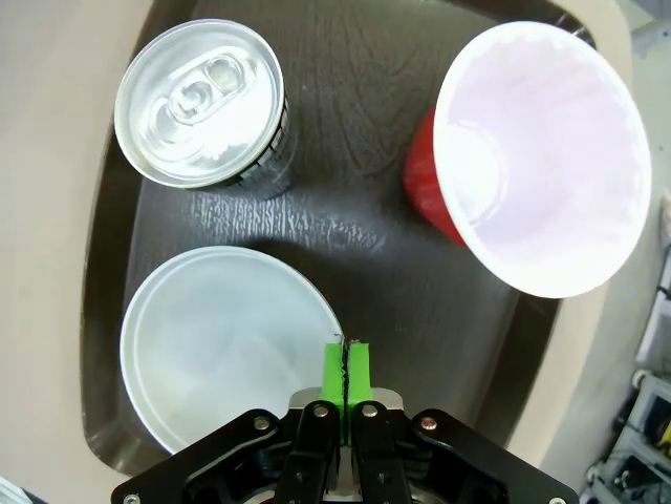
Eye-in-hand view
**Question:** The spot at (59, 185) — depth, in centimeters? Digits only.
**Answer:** 20.9

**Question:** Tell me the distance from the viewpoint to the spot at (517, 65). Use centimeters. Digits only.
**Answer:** 12.1

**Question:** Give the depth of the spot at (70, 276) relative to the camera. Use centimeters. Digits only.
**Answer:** 21.8

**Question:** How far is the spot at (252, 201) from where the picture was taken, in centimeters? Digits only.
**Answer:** 21.5

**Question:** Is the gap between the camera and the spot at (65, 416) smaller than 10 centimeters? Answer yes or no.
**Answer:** No.

